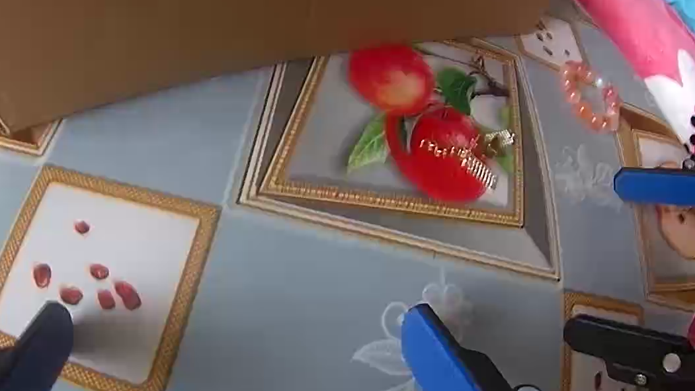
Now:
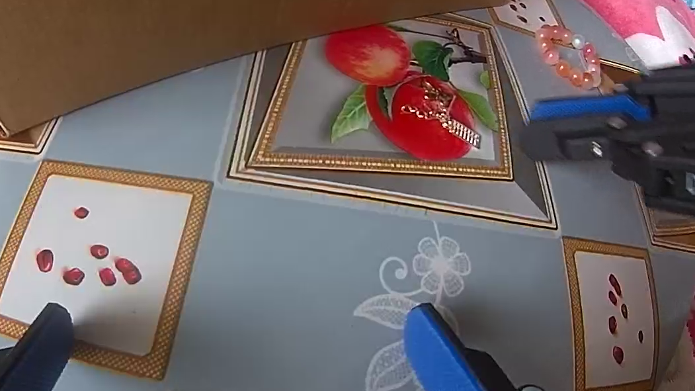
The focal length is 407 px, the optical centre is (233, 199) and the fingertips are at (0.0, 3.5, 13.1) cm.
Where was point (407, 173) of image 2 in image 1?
[420, 213]
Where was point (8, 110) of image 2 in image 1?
[9, 107]
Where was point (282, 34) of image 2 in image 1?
[304, 48]
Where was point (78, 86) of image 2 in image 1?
[86, 87]
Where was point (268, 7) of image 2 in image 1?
[295, 22]
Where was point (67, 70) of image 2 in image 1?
[75, 70]
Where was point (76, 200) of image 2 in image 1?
[77, 213]
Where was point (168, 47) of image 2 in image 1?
[185, 53]
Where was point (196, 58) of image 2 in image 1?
[213, 66]
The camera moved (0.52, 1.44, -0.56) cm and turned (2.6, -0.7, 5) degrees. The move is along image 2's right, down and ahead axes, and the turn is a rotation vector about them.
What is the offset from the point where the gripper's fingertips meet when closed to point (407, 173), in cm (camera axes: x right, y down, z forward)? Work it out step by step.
In image 1: (420, 213)
Lens distortion: significant, but it mostly cancels in the depth
With the camera's turn undone = (420, 213) rotated by (-2.6, 0.7, -5) degrees = (428, 215)
Parallax in y = 215 - 173 = 42 px
Pixels from centre = 215 - 199 = 16 px
Depth = (focal length * move down - pixels from centre * move ahead) / parallax = (407 * 1.44 - 16 * (-0.56)) / 42 = (586.08 - (-8.96)) / 42 = 595.04 / 42 = 14.2 cm
Right of the camera: about 6.5 cm
Down from the camera: about -1.0 cm
From the fingertips = (right, down, depth) - fingertips = (6.5, -1.0, 14.2) - (0.0, 3.5, 13.1) = (6.5, -4.5, 1.1) cm
Is that point where the fingertips would close? no
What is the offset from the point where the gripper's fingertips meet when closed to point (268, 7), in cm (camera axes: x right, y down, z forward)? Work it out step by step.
In image 1: (295, 22)
Lens distortion: too large to triangulate
Depth by eye: about 14.7 cm
Right of the camera: about 1.4 cm
Down from the camera: about -7.5 cm
From the fingertips = (right, down, depth) - fingertips = (1.4, -7.5, 14.7) - (0.0, 3.5, 13.1) = (1.4, -11.0, 1.6) cm
Is that point where the fingertips would close? no
